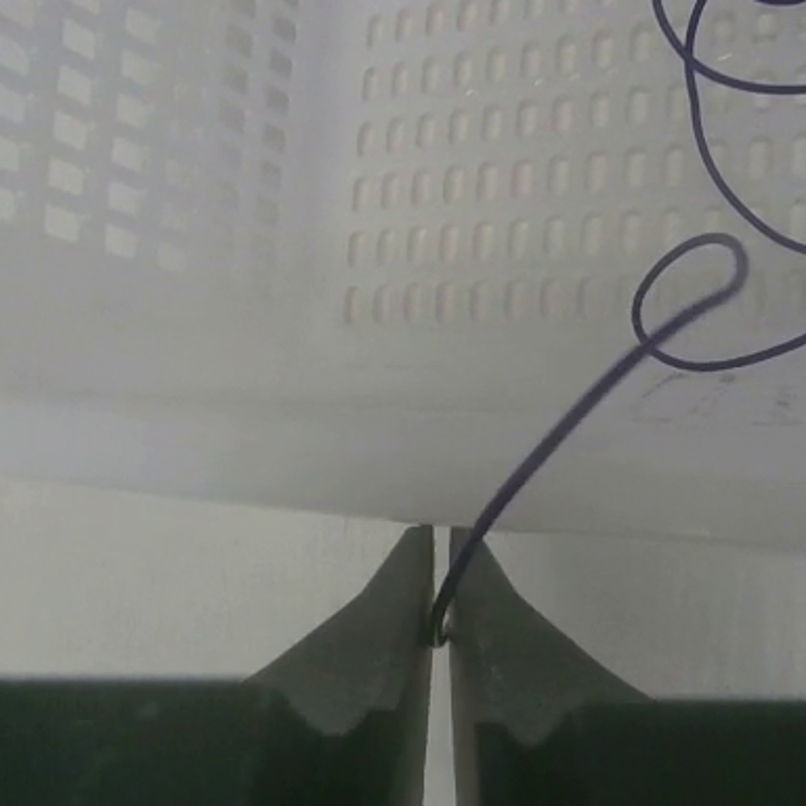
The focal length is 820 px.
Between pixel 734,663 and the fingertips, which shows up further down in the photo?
Pixel 734,663
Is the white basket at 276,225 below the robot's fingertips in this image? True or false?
False
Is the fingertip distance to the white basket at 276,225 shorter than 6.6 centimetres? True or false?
False
